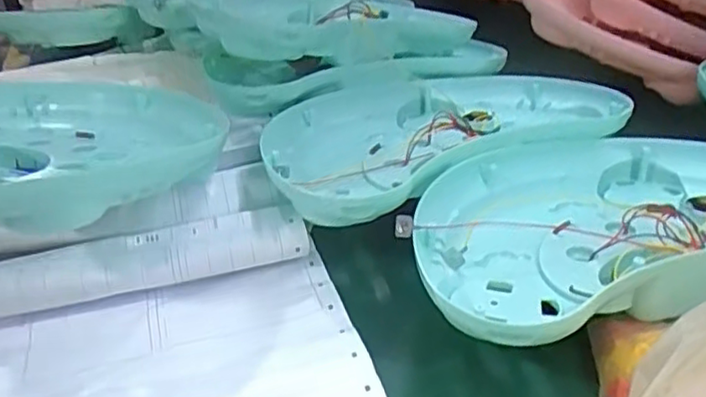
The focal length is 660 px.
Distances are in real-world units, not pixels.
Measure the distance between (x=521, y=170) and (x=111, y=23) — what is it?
57.2 centimetres

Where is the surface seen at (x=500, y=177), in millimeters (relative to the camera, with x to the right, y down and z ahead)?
(114, -16, 510)

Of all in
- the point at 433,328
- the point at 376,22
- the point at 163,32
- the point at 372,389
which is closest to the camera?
the point at 372,389

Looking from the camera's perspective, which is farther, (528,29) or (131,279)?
(528,29)

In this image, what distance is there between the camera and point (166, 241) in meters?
0.472

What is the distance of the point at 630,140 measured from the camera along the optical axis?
0.537 metres

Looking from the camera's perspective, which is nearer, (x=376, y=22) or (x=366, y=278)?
(x=366, y=278)

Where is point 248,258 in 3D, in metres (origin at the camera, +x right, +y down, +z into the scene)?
(-0.077, 0.044, 0.486)

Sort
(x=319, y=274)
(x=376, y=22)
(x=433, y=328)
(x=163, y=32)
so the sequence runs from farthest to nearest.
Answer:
1. (x=163, y=32)
2. (x=376, y=22)
3. (x=319, y=274)
4. (x=433, y=328)

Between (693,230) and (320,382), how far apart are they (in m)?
0.262

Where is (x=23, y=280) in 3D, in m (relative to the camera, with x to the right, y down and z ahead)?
(-0.220, 0.055, 0.441)

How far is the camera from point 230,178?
547 mm

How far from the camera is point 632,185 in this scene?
53.6 centimetres

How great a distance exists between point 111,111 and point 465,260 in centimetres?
38.6

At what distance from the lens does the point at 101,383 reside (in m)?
0.413

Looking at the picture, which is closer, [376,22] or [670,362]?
[670,362]

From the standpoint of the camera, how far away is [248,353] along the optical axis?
1.408 ft

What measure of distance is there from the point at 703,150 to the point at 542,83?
0.159 m

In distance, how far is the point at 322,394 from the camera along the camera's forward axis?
390mm

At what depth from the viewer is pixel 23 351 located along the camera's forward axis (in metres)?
0.443

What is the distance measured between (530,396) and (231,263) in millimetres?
226

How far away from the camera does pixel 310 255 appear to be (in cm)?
49.5

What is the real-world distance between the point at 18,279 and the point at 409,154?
30.9cm
